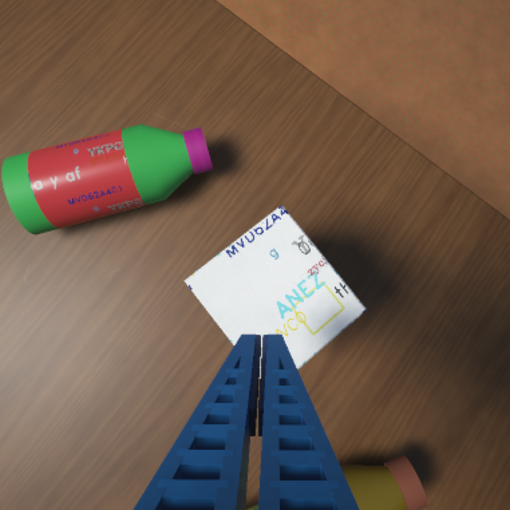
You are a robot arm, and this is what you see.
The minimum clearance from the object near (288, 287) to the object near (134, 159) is 2 in.
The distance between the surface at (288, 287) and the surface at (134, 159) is 5 in.
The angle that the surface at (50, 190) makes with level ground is 21°.
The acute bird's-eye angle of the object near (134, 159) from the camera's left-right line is 17°.
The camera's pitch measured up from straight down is 6°.
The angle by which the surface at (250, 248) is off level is 0°.
